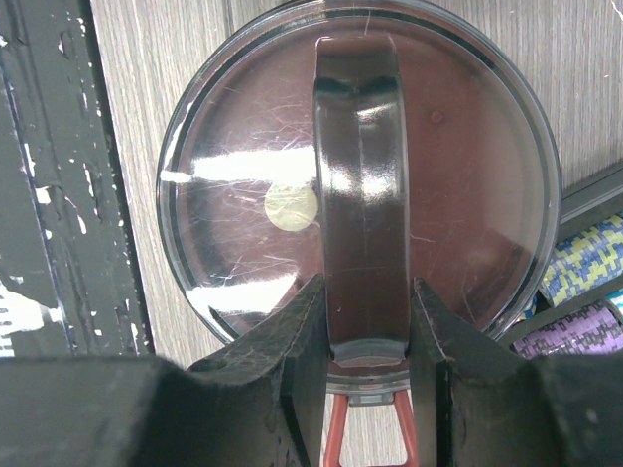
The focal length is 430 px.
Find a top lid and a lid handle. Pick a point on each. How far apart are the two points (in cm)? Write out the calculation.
Top lid: at (359, 74), depth ≈ 11.6 cm
Lid handle: at (359, 115), depth ≈ 11.0 cm
Gap across the image ≈ 1.3 cm
Depth gap = 11.6 − 11.0 = 0.6 cm
Straight-line distance = √(gap across the image² + depth gap²) = √(1.3² + 0.6²) = 1.4 cm
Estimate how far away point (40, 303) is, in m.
0.336
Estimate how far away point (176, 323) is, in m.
0.347
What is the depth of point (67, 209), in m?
0.322
